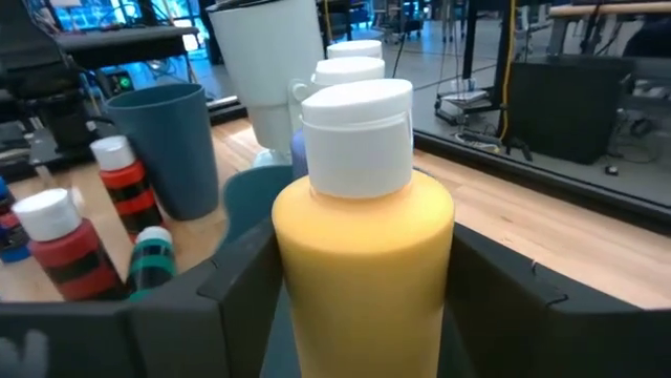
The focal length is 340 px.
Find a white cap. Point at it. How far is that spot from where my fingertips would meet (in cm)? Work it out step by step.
Where the fingertips would meet: at (365, 248), depth: about 10.9 cm
White cap: at (358, 130), depth: about 7.4 cm
Forward = object depth - fingertip depth = 7.4 - 10.9 = -3.5 cm
Right of the fingertips: about -0.5 cm
Down from the fingertips: about -3.2 cm
Straight-line distance = sqrt(forward^2 + right^2 + down^2) = sqrt((-3.5)^2 + (-0.5)^2 + (-3.2)^2) = 4.8 cm
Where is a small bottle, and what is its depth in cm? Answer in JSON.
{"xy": [66, 247], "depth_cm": 20.4}
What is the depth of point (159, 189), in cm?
32.3
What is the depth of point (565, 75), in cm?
192.7
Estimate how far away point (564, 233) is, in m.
0.28
